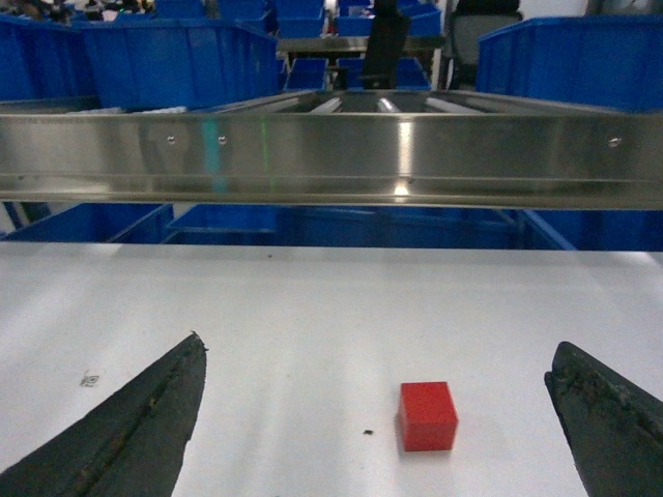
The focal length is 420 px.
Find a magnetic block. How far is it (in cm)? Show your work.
Pixel: (427, 415)
Opposite edges: (427, 382), (429, 451)
Size in the image = √((429 - 427)² + (451 - 382)²) = 69 px
Actual size ≈ 4.8 cm
Distance from the camera = focal length · actual size / size in the image = 420 · 4.8 / 69 = 29.2 cm
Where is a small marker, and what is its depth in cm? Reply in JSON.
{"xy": [89, 379], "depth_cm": 36.5}
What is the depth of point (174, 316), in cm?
43.7
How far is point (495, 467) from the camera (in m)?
0.29
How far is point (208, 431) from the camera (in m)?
0.32
